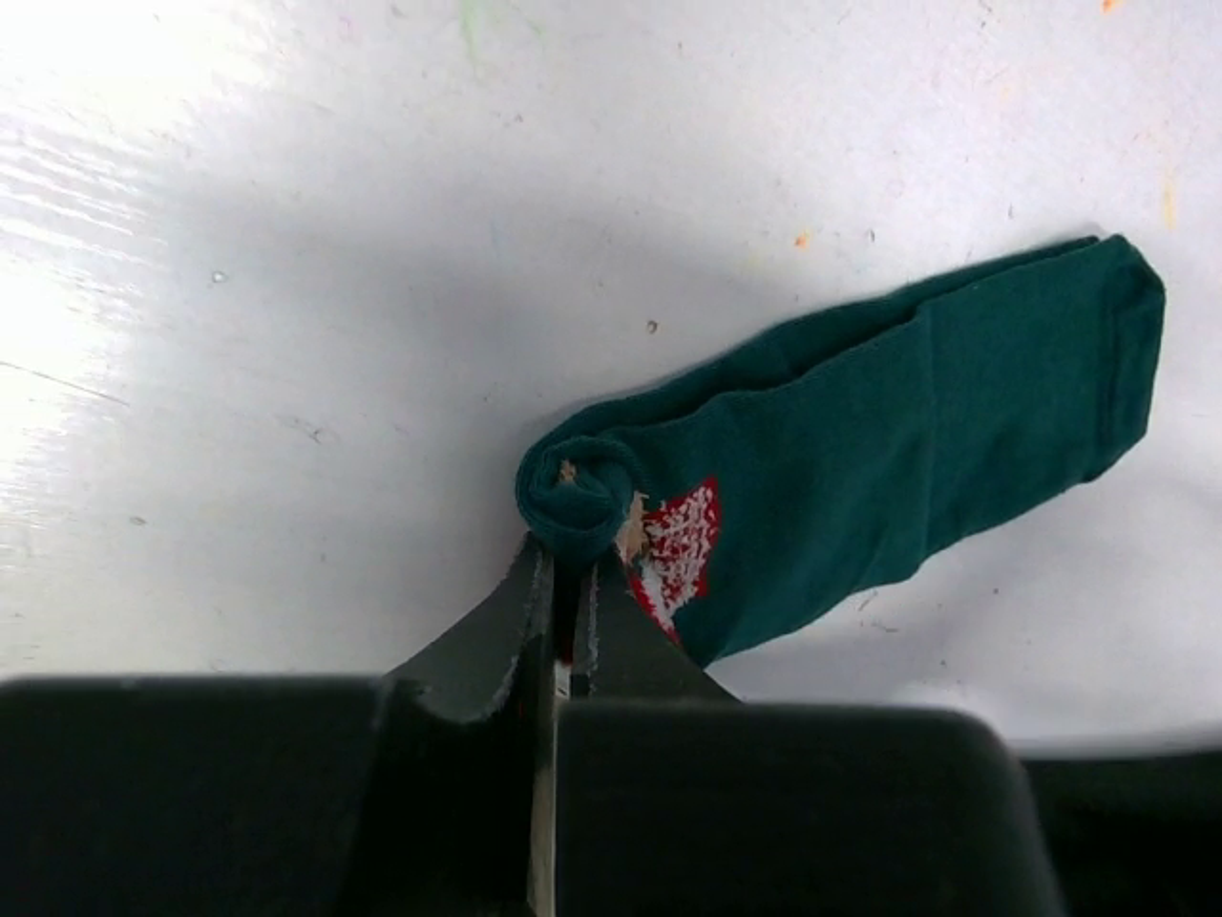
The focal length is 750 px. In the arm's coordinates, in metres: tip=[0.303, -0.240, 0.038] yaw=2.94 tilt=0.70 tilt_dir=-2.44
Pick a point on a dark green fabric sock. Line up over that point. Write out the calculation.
Dark green fabric sock: pixel (875, 430)
Where the gripper would land: (526, 500)
Gap right in the picture: about 0.092 m
Gap up in the picture: about 0.009 m
Picture right, in the arm's axes = (cos(yaw), sin(yaw)) = (cos(2.94), sin(2.94)) = (-0.980, 0.200)
Picture up, in the arm's axes = (-sin(yaw), cos(yaw)) = (-0.200, -0.980)
Move = gap right * picture right + gap up * picture up = 0.092 * (-0.980, 0.200) + 0.009 * (-0.200, -0.980) = (-0.092, 0.010) m
New position = tip + move = (0.303, -0.240) + (-0.092, 0.010) = (0.211, -0.230) m
Distance to move = sqrt((-0.092)^2 + 0.010^2) = 0.093 m
Lined up already (within 0.02 m)? 0.093 >= 0.02, so no
